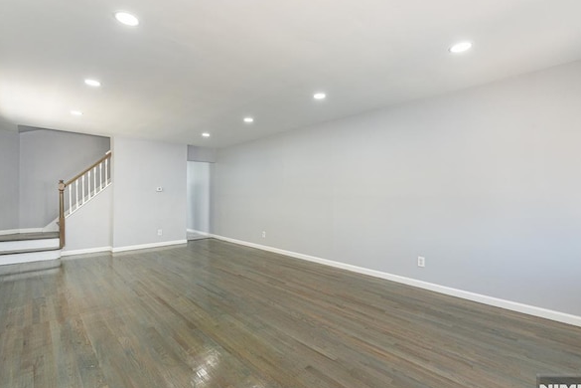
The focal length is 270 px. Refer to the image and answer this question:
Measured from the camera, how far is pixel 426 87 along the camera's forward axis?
3390mm

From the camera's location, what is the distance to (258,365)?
6.78 ft

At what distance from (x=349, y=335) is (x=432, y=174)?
2.43m

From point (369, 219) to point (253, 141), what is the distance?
3.54 metres

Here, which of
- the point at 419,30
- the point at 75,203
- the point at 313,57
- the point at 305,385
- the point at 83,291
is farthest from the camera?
the point at 75,203

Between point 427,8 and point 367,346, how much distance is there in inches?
106

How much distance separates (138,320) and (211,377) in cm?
130

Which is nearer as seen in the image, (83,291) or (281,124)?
(83,291)

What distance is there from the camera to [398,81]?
3199 millimetres

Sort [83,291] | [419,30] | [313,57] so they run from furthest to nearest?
[83,291] > [313,57] > [419,30]

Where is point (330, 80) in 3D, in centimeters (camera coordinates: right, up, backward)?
(46, 132, -314)

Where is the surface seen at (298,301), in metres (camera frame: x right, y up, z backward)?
(0.09, -1.32, -3.32)

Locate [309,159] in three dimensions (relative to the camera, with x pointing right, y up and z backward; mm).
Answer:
(365, 677, -5353)

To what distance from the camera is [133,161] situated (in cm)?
619

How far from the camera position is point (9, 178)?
595cm

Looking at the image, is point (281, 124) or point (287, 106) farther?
point (281, 124)

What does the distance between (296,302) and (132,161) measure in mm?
5159

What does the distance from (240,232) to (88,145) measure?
15.6ft

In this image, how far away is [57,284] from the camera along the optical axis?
12.6 ft

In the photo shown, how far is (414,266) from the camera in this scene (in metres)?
3.91

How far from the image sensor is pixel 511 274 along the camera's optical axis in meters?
3.15

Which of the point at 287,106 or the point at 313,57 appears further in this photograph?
the point at 287,106

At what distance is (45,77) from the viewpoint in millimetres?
2891
